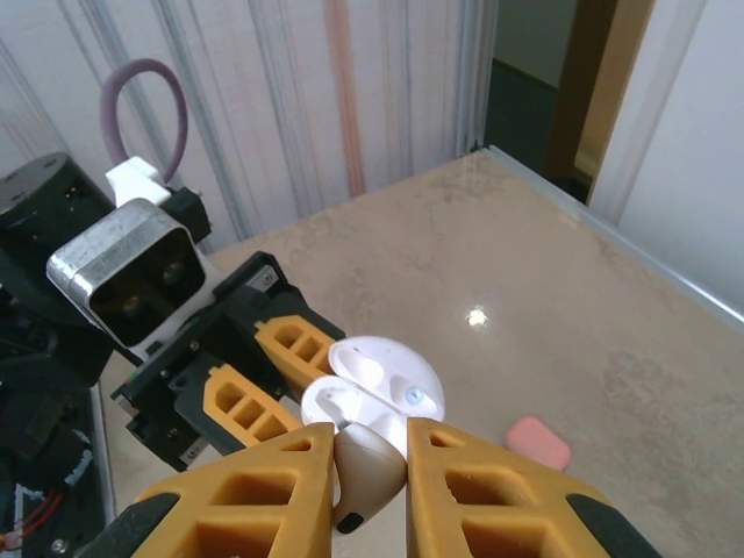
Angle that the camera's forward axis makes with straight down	44°
